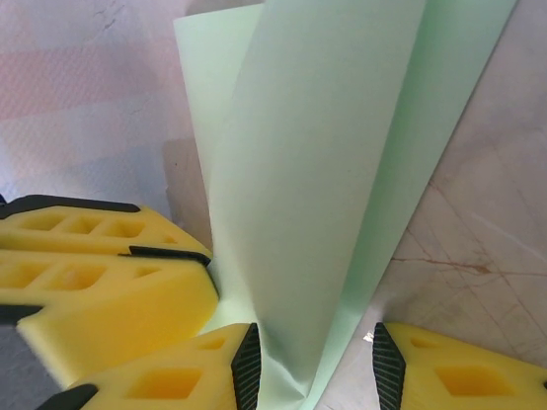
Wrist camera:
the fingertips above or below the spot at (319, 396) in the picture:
Above.
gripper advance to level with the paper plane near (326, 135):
0.5 cm.
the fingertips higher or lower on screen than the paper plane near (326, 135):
Lower.
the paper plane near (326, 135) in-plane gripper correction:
Right by 0.1 cm, then up by 5.0 cm.
